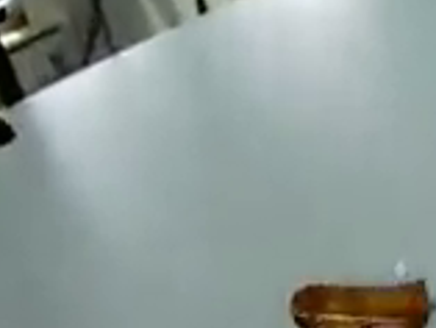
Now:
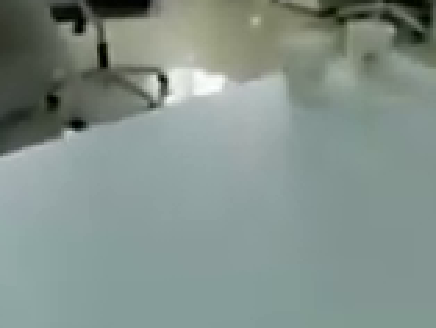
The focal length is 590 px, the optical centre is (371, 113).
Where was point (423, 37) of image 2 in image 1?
out of view
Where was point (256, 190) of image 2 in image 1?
out of view
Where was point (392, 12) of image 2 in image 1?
out of view
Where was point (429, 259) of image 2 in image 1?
out of view
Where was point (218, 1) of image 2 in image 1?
out of view
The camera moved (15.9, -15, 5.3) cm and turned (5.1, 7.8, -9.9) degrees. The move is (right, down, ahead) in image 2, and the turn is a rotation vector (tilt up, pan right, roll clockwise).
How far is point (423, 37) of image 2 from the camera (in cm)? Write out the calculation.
Same point in image 1: out of view, so can't triangulate
Depth ≈ 359.8 cm
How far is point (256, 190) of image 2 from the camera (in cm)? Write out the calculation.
Same point in image 1: out of view, so can't triangulate
Depth ≈ 60.3 cm
